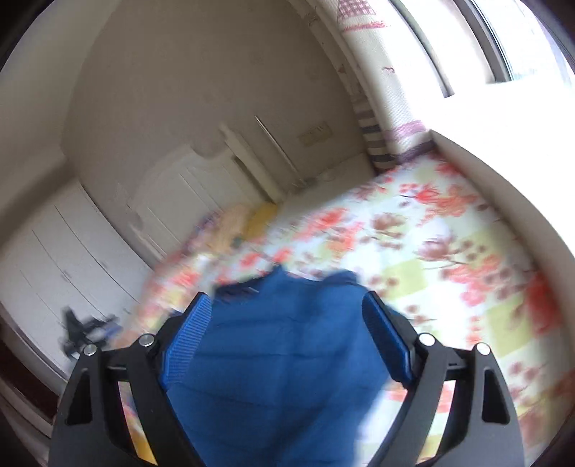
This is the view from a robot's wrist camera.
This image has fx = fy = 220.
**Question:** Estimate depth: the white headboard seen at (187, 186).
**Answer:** ~1.398 meters

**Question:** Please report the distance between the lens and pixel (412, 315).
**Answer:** ~0.217 meters

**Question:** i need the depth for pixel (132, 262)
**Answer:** ~2.129 meters

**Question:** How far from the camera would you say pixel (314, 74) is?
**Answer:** ~0.874 meters

